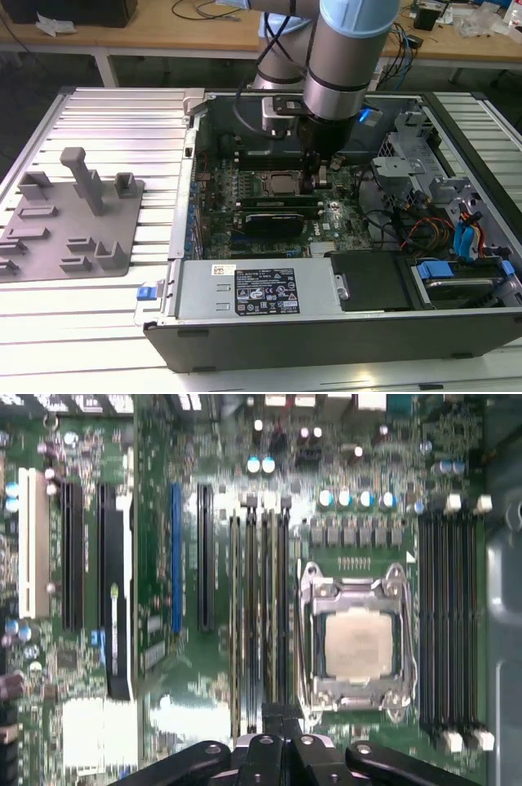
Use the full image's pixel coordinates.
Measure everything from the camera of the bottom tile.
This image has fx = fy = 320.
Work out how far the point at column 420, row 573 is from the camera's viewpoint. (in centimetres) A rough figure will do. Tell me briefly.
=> The point at column 420, row 573 appears at a camera distance of 21cm.
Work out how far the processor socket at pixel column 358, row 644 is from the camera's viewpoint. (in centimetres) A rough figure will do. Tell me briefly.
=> The processor socket at pixel column 358, row 644 appears at a camera distance of 20cm.
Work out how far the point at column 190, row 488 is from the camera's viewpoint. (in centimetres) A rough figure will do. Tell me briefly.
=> The point at column 190, row 488 appears at a camera distance of 20cm.
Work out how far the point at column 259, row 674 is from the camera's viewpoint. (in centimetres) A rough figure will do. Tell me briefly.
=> The point at column 259, row 674 appears at a camera distance of 20cm.
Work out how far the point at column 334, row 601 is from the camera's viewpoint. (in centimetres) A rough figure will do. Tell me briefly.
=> The point at column 334, row 601 appears at a camera distance of 20cm.
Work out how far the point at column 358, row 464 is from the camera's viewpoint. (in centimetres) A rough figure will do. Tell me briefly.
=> The point at column 358, row 464 appears at a camera distance of 21cm.
